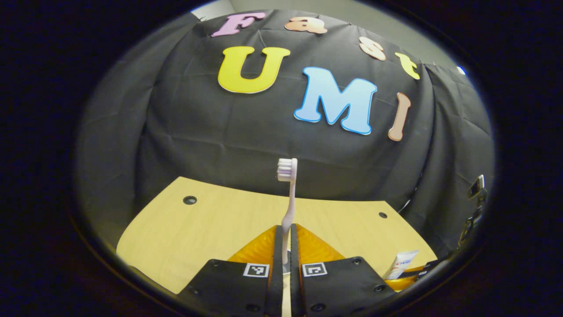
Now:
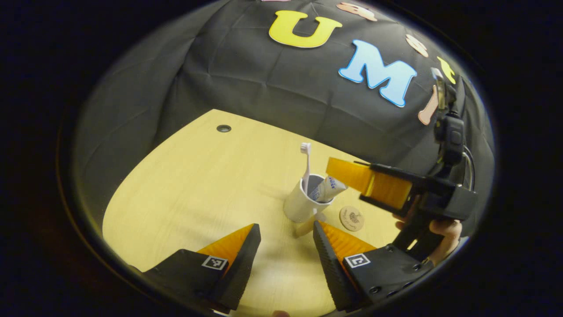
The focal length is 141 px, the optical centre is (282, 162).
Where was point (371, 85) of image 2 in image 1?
[331, 121]
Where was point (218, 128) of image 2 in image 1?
[184, 200]
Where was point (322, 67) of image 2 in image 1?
[276, 114]
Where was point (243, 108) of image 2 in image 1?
[208, 172]
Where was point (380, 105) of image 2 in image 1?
[345, 140]
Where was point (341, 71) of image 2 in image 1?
[297, 113]
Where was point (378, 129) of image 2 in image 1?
[349, 166]
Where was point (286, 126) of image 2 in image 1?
[253, 185]
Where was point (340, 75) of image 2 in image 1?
[296, 119]
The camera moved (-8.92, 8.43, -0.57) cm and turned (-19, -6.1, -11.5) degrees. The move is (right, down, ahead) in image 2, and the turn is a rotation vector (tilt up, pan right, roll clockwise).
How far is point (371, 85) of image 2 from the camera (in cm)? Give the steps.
Match in image 1: (331, 121)
Lens distortion: too large to triangulate
Depth: about 47.8 cm
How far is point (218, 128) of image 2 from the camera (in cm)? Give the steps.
Match in image 1: (184, 200)
Lens distortion: too large to triangulate
Depth: about 50.9 cm
